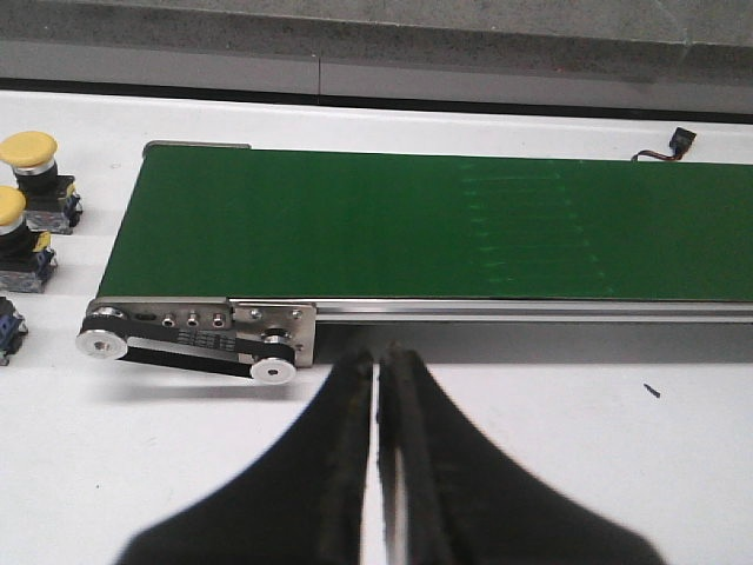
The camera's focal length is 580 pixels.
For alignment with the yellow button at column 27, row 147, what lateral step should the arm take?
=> 244 millimeters left
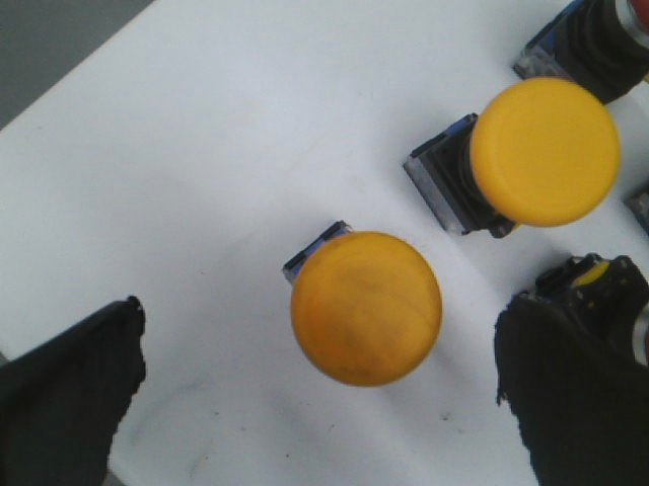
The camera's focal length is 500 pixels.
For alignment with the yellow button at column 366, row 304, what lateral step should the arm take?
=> 11 millimeters right
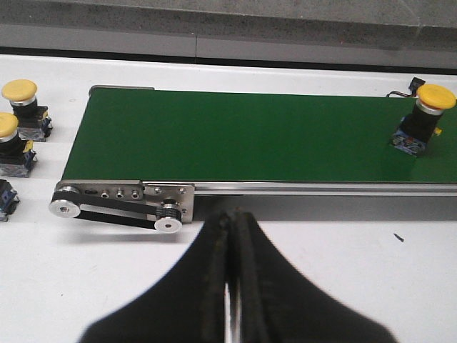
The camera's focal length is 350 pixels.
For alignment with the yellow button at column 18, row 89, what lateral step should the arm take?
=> 242 millimeters left
